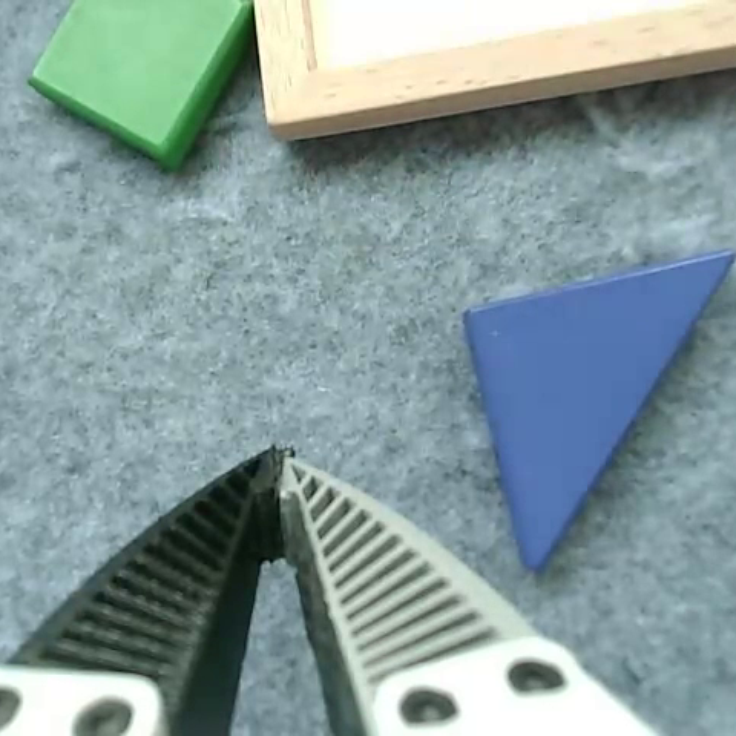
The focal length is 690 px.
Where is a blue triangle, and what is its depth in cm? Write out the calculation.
Position in the image: (571, 359)
Endpoints: (471, 310), (636, 413)
Apparent span = sqrt((636 - 471)**2 + (413 - 310)**2) = 195 px
Actual span ~ 3.2 cm
Distance = focal length * actual span / apparent span = 690 * 3.2 / 195 = 11.3 cm
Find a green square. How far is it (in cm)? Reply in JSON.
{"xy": [141, 68], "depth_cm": 13.5}
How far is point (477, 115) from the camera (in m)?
0.134
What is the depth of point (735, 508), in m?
0.121
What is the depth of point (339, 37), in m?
0.135
